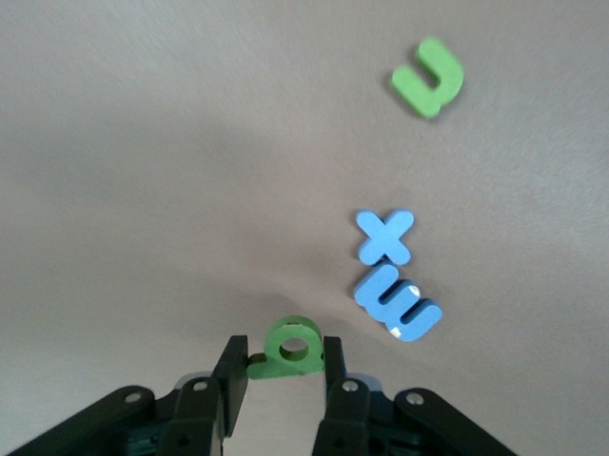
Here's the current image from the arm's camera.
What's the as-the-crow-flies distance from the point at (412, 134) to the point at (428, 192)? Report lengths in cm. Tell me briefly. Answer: Taking depth into account, the point at (412, 134) and the point at (428, 192) are 2.6 cm apart.
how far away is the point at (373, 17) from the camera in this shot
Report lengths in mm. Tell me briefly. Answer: The z-distance from the camera to the point at (373, 17) is 152 mm.
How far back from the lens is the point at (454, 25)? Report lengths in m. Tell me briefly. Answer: The point at (454, 25) has a depth from the camera of 0.149 m.
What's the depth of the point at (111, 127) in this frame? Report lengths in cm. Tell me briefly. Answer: The camera is separated from the point at (111, 127) by 17.2 cm.
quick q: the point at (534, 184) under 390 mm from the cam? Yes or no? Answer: Yes
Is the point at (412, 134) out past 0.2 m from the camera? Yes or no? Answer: No
